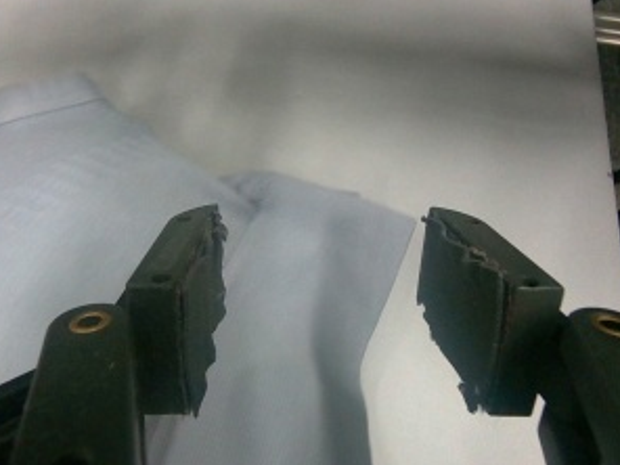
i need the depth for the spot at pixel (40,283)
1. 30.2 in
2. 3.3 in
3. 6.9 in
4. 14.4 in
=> 3
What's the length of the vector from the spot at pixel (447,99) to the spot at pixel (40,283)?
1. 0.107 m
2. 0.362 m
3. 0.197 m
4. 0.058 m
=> 3
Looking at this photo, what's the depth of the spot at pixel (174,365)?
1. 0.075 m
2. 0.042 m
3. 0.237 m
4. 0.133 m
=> 1
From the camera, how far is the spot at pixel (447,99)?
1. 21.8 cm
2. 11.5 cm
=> 1
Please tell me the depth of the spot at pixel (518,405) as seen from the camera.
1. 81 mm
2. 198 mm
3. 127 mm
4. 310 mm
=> 1
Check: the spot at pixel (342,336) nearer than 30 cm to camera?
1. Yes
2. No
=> 1
